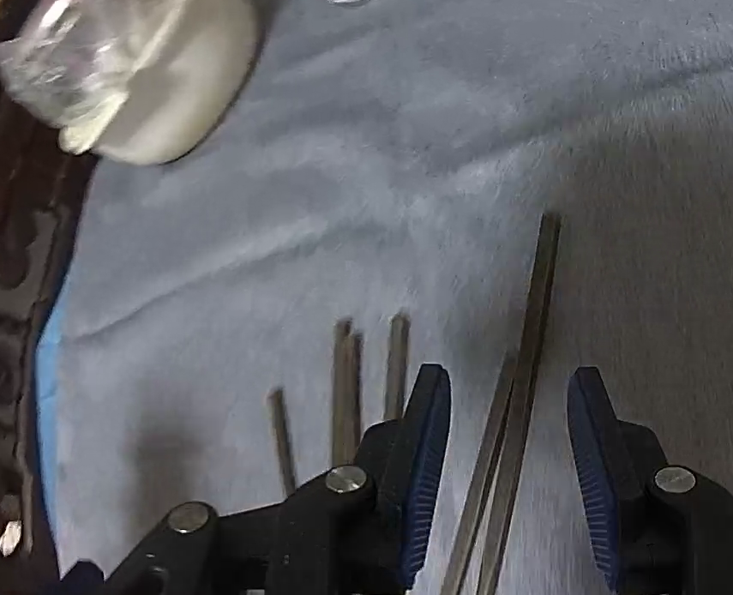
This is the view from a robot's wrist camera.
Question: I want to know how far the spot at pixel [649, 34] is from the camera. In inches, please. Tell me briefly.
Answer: The depth of the spot at pixel [649, 34] is 6.7 inches.

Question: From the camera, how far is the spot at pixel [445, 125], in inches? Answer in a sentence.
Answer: From where the picture was taken, the spot at pixel [445, 125] is about 8.7 inches away.

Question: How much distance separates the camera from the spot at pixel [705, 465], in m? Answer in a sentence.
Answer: The camera is separated from the spot at pixel [705, 465] by 0.126 metres.

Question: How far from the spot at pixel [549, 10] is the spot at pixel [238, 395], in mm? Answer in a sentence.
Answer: The straight-line distance between the spot at pixel [238, 395] and the spot at pixel [549, 10] is 237 millimetres.

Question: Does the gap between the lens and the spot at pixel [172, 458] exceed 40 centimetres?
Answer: Nope

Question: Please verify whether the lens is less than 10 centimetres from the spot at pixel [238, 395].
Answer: Nope

